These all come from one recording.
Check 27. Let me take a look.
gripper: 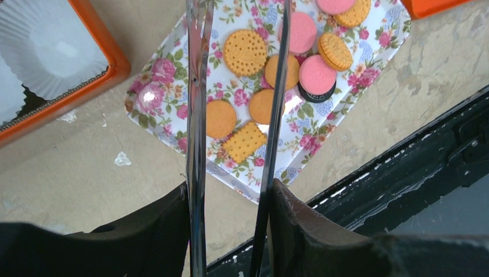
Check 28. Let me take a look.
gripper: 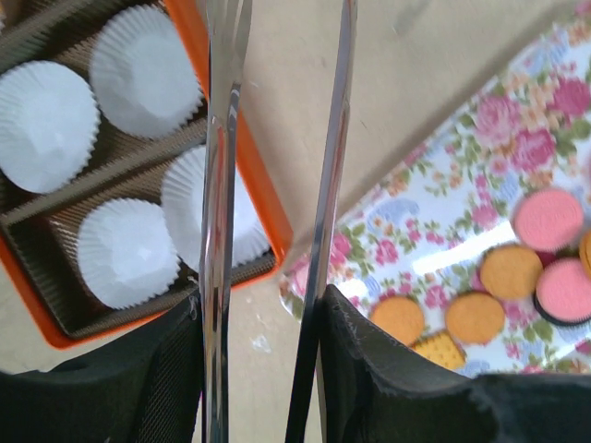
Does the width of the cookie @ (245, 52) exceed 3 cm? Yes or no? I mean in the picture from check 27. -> Yes.
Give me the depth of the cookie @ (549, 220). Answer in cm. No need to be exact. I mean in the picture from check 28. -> 28 cm.
